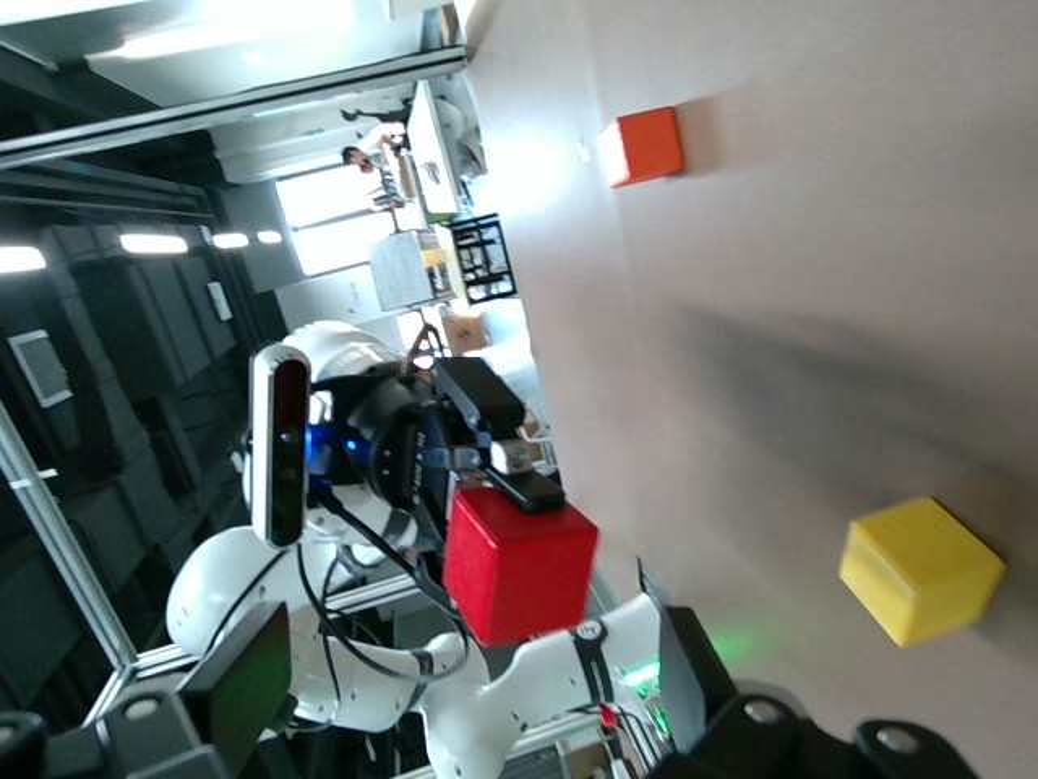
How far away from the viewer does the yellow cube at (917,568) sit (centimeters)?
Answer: 30.5 centimeters.
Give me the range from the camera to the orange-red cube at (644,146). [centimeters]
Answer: 50.5 centimeters.
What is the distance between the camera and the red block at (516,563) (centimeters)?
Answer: 21.8 centimeters.
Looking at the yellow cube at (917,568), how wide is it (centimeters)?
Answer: 6.6 centimeters.
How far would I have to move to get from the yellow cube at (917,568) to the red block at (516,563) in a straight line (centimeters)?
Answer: 21.6 centimeters.
